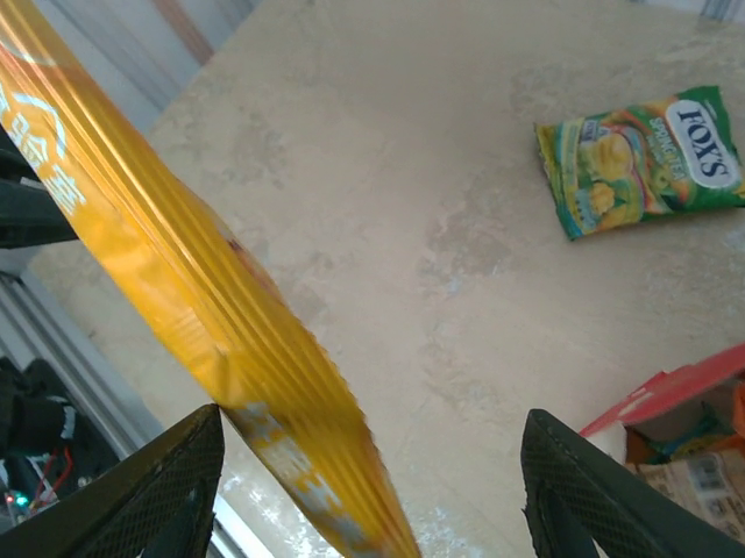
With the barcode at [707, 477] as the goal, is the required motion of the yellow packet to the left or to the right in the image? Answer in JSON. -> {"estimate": "right"}
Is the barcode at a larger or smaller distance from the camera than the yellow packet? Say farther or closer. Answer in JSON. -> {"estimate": "farther"}
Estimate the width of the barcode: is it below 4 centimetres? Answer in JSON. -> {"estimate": true}
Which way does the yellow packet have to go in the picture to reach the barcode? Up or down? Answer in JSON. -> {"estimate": "down"}
